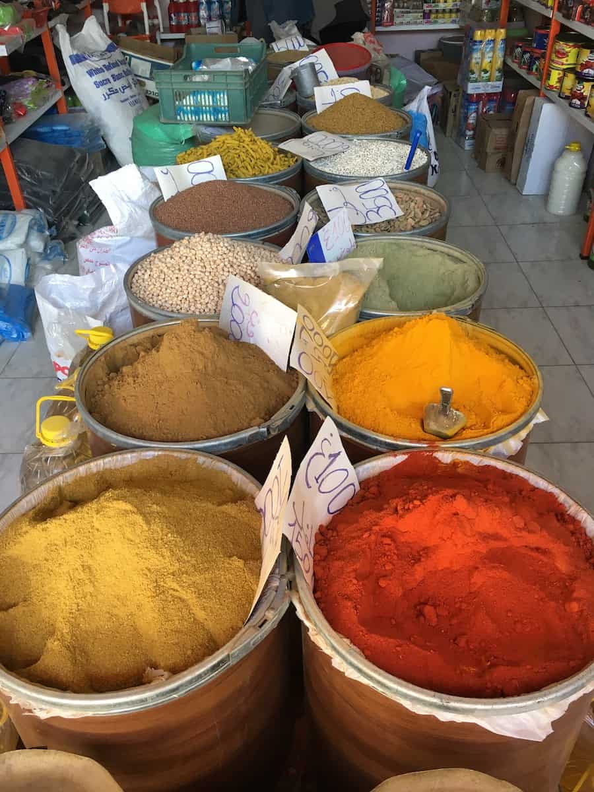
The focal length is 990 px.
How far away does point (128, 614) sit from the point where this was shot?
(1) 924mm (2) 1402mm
(2)
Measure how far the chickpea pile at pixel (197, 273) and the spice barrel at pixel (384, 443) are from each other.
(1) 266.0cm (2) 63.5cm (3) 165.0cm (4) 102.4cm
(2)
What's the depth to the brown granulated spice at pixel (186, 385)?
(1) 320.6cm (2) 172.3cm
(2)
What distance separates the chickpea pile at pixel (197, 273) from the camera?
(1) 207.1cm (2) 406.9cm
(1)
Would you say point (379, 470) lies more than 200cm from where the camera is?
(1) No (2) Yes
(1)
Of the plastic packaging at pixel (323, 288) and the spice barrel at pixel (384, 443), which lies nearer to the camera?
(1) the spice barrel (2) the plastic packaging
(1)
